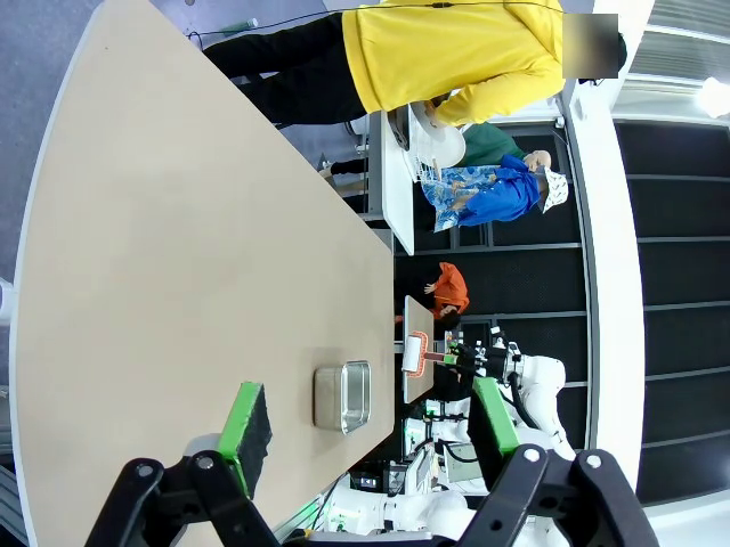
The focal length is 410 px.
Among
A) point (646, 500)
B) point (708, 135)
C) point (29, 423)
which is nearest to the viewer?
point (29, 423)

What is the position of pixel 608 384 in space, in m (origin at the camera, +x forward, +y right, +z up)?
(2.893, 1.987, -0.853)

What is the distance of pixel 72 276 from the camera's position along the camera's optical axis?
25.5 cm

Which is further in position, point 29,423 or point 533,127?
point 533,127

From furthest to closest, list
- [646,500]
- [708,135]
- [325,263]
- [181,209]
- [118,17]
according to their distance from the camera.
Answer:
[708,135] → [646,500] → [325,263] → [181,209] → [118,17]

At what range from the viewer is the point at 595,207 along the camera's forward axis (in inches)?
123.53

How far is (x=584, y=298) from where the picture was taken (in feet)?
10.628

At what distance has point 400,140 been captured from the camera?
64.50 inches

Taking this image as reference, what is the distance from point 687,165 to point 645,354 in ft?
5.967

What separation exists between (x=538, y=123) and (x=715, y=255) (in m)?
2.089

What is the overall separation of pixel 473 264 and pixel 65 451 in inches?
143.10

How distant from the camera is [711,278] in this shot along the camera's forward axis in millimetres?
2733

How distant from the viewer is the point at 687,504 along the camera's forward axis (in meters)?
2.449

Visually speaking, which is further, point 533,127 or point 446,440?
point 533,127

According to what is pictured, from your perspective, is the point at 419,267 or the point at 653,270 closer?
the point at 653,270

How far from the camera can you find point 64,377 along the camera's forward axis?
0.241m

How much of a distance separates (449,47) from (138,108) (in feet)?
3.237

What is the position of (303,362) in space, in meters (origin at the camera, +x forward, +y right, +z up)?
(0.660, -0.097, -0.135)

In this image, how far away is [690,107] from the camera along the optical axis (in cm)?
285.7

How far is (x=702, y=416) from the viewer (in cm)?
258.7

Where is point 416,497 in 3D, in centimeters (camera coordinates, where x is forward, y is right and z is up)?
(108.1, 15.3, -63.0)

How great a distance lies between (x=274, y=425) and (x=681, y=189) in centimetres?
396.3

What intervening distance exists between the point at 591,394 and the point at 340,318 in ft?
10.138
